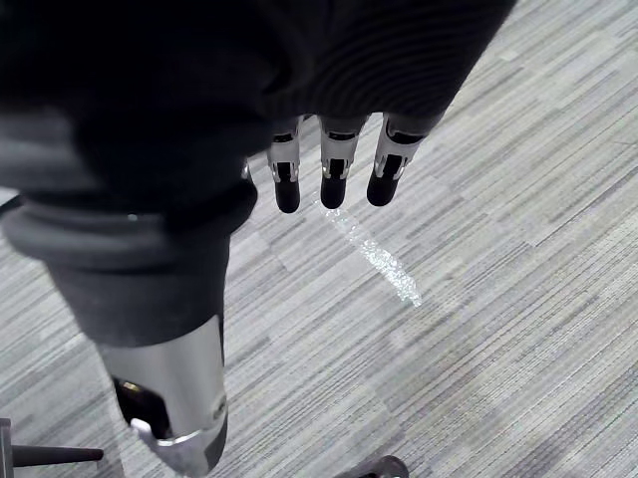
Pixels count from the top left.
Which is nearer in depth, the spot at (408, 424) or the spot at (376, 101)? spot at (376, 101)
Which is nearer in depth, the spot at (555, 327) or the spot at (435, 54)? spot at (435, 54)
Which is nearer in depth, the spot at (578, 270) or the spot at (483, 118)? spot at (578, 270)
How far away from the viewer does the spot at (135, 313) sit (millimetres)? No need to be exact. 62
